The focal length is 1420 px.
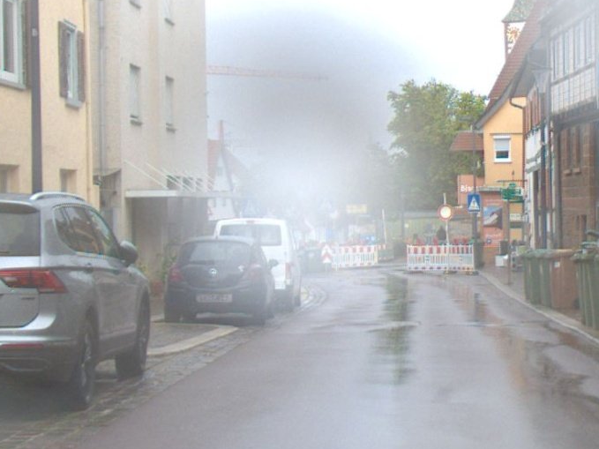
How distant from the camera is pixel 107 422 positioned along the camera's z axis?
10.7 meters

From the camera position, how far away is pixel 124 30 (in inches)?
1363

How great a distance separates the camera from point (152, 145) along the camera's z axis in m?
37.9

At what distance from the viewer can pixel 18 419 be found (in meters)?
11.0

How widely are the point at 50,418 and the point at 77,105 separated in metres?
19.2

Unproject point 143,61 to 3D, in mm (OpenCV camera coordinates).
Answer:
(-3918, -3955, 36812)

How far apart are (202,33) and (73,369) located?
35312 mm

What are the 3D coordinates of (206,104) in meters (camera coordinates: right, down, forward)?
(-2.89, -3.65, 45.88)

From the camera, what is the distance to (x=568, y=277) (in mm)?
26627

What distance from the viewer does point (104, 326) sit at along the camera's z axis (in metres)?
11.6

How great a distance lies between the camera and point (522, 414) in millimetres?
11097

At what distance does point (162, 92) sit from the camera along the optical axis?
38.2 meters

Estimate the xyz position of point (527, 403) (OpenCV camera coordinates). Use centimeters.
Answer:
(187, 141, 1161)

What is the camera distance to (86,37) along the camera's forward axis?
3060cm
